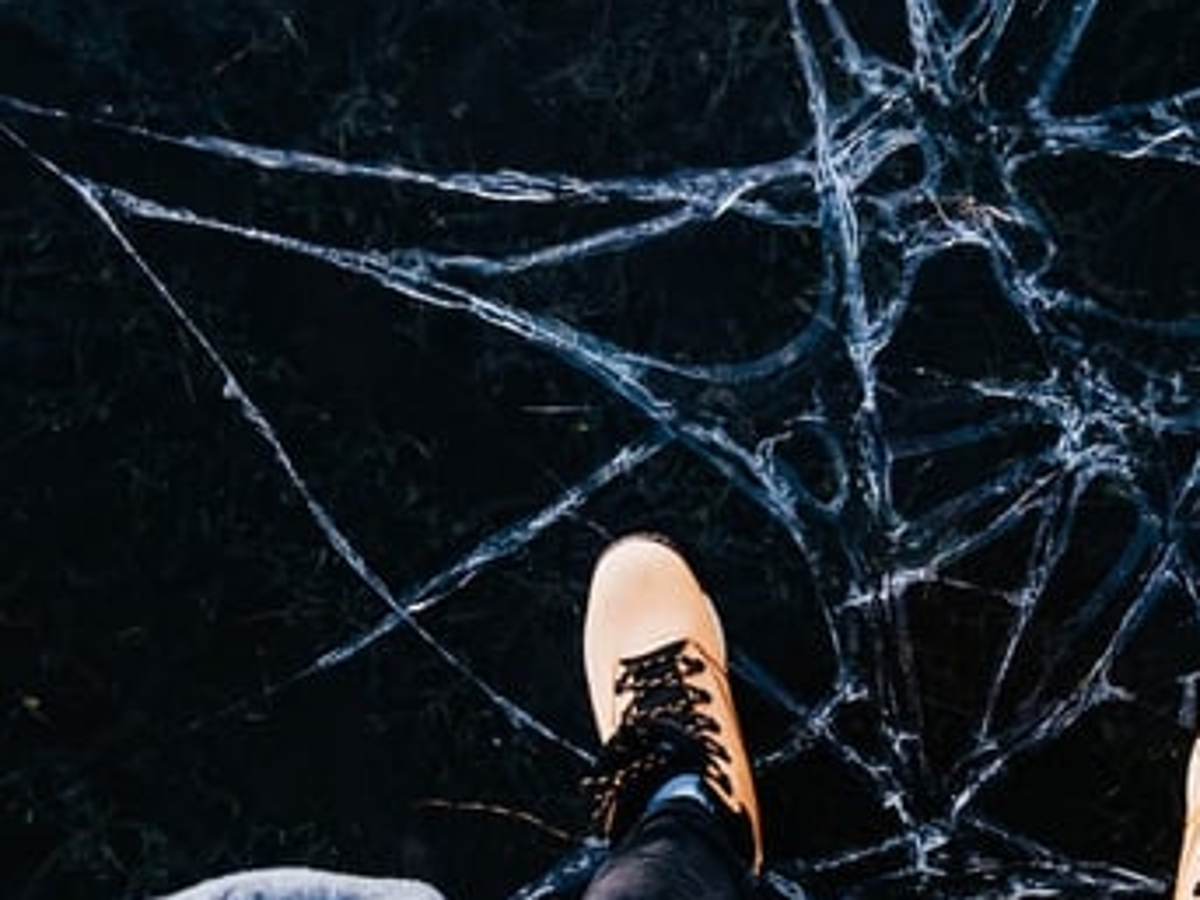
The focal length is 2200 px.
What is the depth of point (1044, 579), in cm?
146.9
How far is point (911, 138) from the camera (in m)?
1.46
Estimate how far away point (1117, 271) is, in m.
1.45
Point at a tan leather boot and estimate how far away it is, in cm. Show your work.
Pixel: (659, 691)
Opposite edges: (631, 534), (746, 870)
Span in the image = sqrt((746 - 631)^2 + (870 - 534)^2) = 355 px
True span: about 23.0 cm
Distance = focal length * true span / span in the image = 2200 * 23.0 / 355 = 142.5 cm
